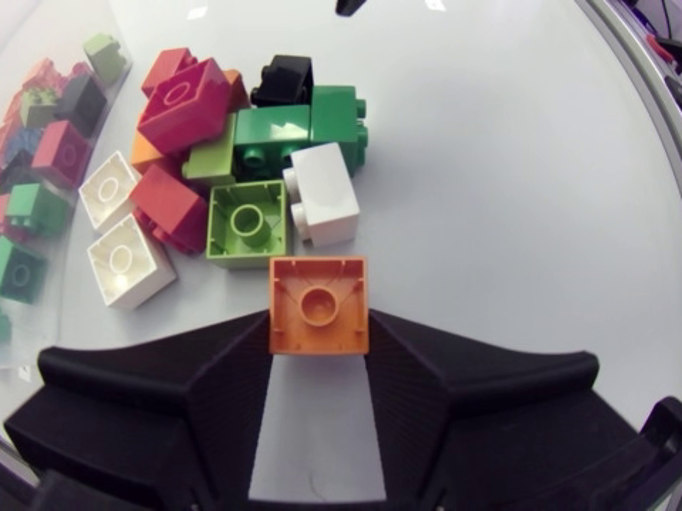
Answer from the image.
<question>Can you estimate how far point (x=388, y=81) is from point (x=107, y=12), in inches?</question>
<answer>~7.7 in</answer>
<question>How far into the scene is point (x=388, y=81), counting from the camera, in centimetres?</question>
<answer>~16.8 cm</answer>
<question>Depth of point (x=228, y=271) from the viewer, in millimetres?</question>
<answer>~139 mm</answer>
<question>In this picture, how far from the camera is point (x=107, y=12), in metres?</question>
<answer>~0.123 m</answer>
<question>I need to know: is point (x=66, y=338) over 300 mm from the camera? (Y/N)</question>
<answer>N</answer>
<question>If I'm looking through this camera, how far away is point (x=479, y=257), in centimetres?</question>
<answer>~14.3 cm</answer>
